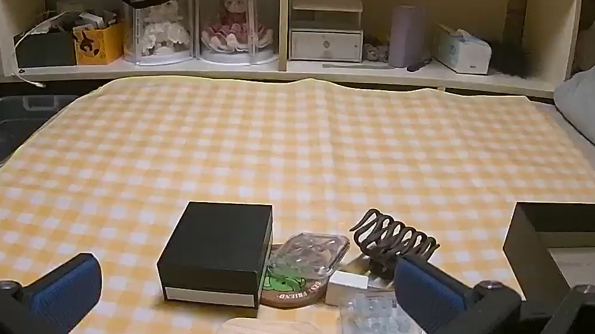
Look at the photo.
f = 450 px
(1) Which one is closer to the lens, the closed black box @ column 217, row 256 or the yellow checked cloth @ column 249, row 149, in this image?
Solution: closed black box
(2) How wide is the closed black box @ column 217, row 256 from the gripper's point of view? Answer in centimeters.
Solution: 10.1
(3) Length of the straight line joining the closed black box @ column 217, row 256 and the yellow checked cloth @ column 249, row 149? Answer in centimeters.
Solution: 30.6
